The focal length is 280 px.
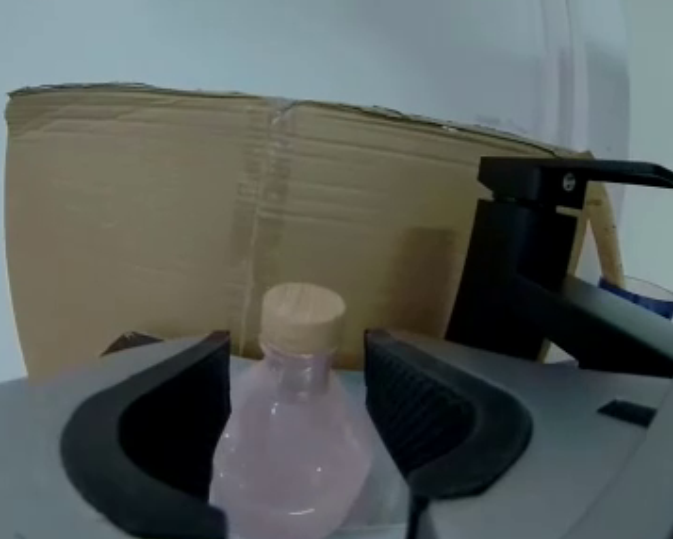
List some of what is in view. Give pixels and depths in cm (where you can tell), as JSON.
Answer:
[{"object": "cardboard sheet", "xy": [149, 225], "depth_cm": 20.6}, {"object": "bottle", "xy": [291, 451]}]

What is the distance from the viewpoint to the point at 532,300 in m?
0.12

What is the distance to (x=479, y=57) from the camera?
21.1 centimetres

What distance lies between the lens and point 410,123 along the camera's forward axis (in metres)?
0.20

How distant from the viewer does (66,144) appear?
0.578ft

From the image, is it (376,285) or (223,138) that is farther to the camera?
(376,285)

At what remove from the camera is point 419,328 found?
24.8 cm

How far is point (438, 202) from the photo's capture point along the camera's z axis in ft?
0.72

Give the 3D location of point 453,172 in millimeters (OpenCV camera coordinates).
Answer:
(96, -74, 214)

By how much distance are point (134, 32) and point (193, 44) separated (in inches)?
2.63

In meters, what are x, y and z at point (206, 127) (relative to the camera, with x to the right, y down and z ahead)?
(-0.102, -0.108, 0.187)

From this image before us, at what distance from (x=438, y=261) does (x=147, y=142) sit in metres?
0.26

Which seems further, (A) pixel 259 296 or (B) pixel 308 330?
(A) pixel 259 296

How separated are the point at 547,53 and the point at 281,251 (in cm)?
34.3

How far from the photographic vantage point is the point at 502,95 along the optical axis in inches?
8.89

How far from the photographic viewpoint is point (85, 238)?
0.673 feet

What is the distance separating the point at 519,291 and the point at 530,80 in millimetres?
245

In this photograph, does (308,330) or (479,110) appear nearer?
(308,330)
